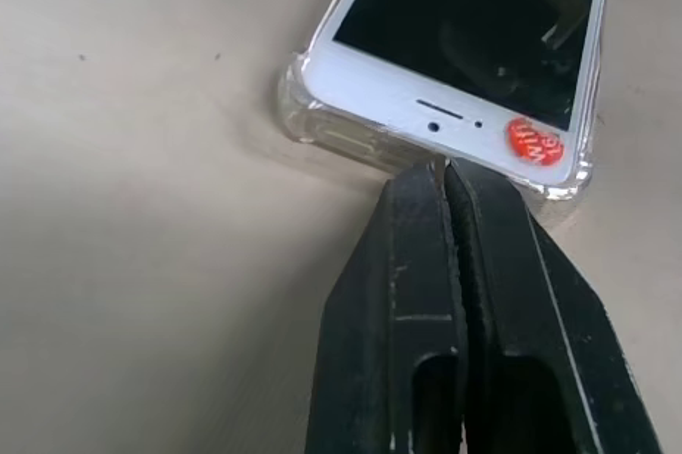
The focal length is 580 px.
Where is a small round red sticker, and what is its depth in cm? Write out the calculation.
Pixel: (537, 141)
Edge pixels: (506, 130), (560, 159)
Size in the image = √((560 − 506)² + (159 − 130)²) = 61 px
Real size ≈ 1.2 cm
Distance from the camera = focal length × real size ÷ size in the image = 580 × 1.2 ÷ 61 = 11.4 cm
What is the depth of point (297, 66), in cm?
10.7
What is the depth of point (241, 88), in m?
0.115
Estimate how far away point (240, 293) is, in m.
0.091
